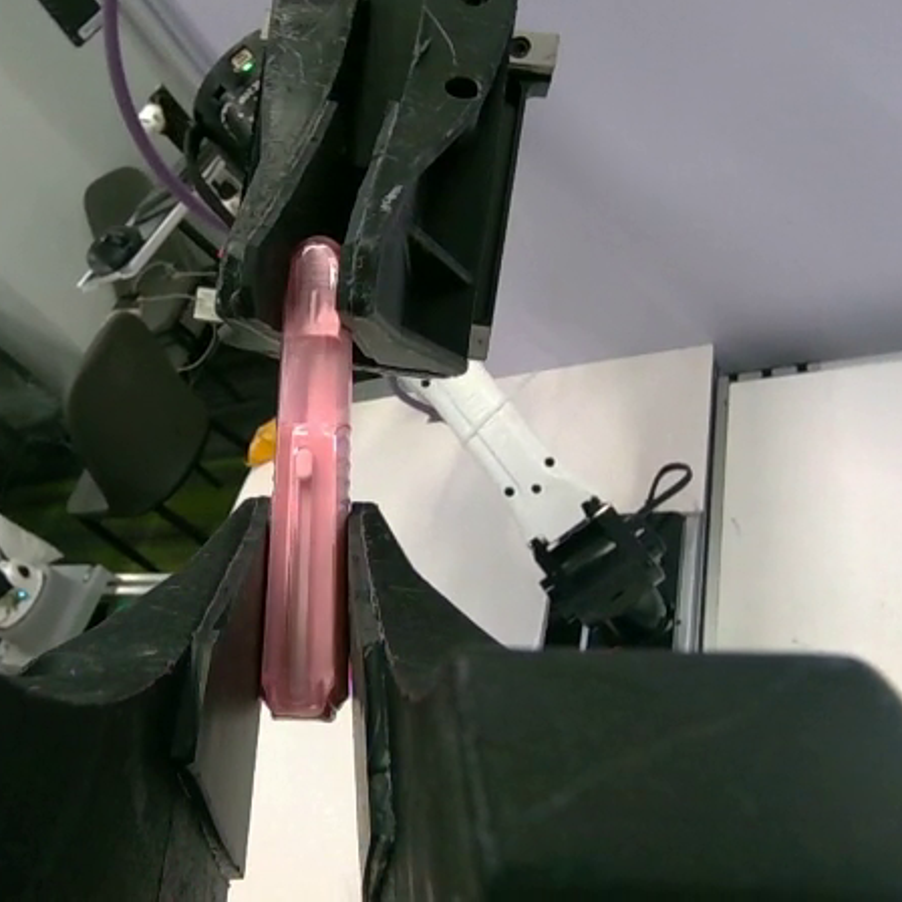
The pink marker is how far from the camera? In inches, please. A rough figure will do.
5 in
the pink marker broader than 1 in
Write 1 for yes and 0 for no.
0
